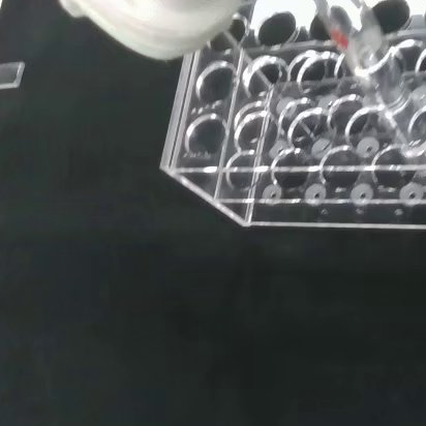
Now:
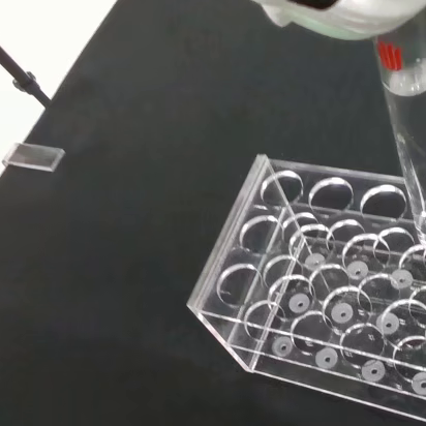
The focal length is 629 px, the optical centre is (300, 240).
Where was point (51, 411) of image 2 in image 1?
[77, 305]
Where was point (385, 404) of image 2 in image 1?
[380, 222]
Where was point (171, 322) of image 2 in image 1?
[164, 199]
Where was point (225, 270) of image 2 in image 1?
[190, 125]
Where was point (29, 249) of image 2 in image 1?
[17, 166]
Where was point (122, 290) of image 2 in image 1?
[112, 181]
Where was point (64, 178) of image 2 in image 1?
[31, 86]
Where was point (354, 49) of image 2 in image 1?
out of view
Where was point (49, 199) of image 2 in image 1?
[21, 113]
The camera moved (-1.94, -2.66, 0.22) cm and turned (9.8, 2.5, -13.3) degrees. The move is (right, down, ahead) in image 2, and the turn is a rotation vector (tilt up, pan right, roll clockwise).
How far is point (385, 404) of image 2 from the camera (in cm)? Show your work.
Same point in image 1: (380, 222)
Lens distortion: small
Without the rotation = (380, 222) rotated by (-9.8, -2.5, 13.3) degrees = (343, 345)
Disparity in y = 345 - 404 = -59 px
Pixels from centre = 345 - 240 = 105 px
Depth = (focal length × move down - pixels from centre × move ahead) / disparity = (629 × (-2.66) - 105 × 0.22) / (-59) = (-1673.14 - 23.1) / (-59) = -1696.24 / (-59) = 28.7 cm
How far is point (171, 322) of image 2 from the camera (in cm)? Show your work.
Same point in image 1: (164, 199)
Lens distortion: small
Without the rotation = (164, 199) rotated by (-9.8, -2.5, 13.3) degrees = (136, 272)
Disparity in y = 272 - 322 = -50 px
Pixels from centre = 272 - 240 = 32 px
Depth = (focal length × move down - pixels from centre × move ahead) / disparity = (629 × (-2.66) - 32 × 0.22) / (-50) = (-1673.14 - 7.04) / (-50) = -1680.18 / (-50) = 33.6 cm
